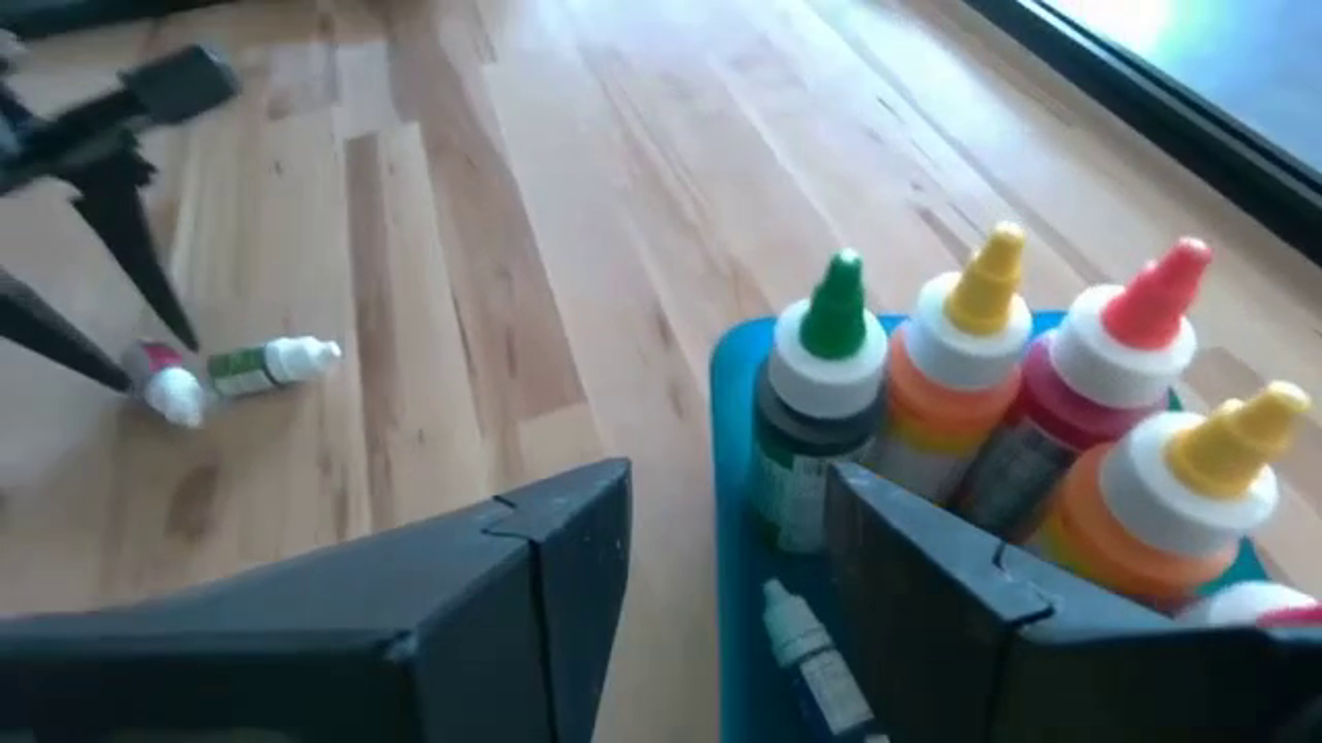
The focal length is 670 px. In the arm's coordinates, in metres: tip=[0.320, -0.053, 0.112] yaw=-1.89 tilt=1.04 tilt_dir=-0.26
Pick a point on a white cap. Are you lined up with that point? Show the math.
White cap: at (796, 630)
Where the gripper would land, going straight down: (747, 687)
Error right in the picture ≈ 0.015 m
Error up in the picture ≈ 0.010 m
Picture right, in the arm's axes = (cos(yaw), sin(yaw)) = (cos(-1.89), sin(-1.89)) = (-0.314, -0.949)
Picture up, in the arm's axes = (-sin(yaw), cos(yaw)) = (0.949, -0.314)
Move = error right * picture right + error up * picture up = 0.015 * (-0.314, -0.949) + 0.010 * (0.949, -0.314) = (0.005, -0.017) m
Target = tip + move = (0.320, -0.053) + (0.005, -0.017) = (0.325, -0.070) m
Distance to move = sqrt(0.005^2 + (-0.017)^2) = 0.018 m
Lined up (within 0.02 m)? 0.018 < 0.02, so yes
